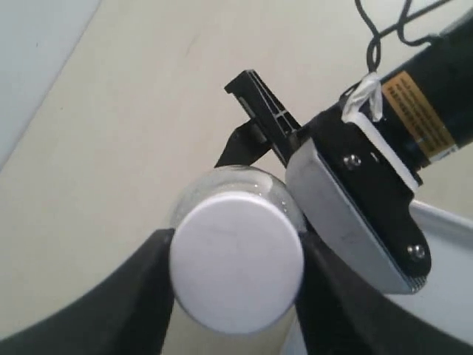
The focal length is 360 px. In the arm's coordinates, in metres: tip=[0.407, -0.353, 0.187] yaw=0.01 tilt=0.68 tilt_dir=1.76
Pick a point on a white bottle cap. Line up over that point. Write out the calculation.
White bottle cap: pixel (236, 261)
Going straight down, the gripper lands at: (271, 269)
Offset right in the image ≈ 0.002 m
Offset up in the image ≈ -0.002 m
Image right, in the arm's axes = (cos(yaw), sin(yaw)) = (cos(0.01), sin(0.01)) = (1.000, 0.010)
Image up, in the arm's axes = (-sin(yaw), cos(yaw)) = (-0.010, 1.000)
Move = offset right · image right + offset up · image up = 0.002 · (1.000, 0.010) + (-0.002) · (-0.010, 1.000) = (0.002, -0.002) m
Goal = tip + move = (0.407, -0.353) + (0.002, -0.002) = (0.409, -0.355) m
Distance to move = √(0.002² + (-0.002)²) = 0.003 m
Lined up before moving (within 0.02 m)? 0.003 < 0.02, so yes
